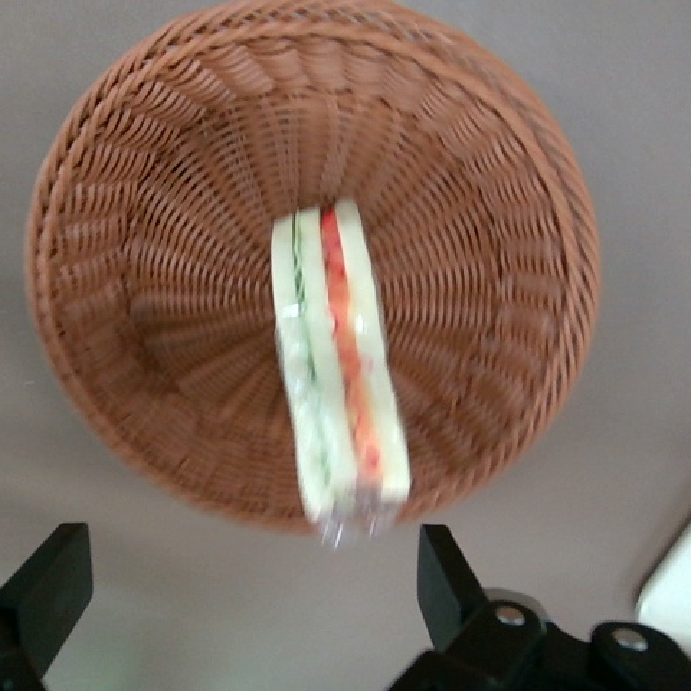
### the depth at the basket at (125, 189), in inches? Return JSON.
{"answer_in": 11.9}

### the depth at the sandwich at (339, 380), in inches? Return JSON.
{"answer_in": 10.1}

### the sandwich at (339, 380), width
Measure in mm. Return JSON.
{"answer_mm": 49}

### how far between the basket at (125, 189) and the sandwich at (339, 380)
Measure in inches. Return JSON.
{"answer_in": 6.2}

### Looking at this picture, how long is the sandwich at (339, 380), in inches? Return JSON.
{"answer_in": 6.2}

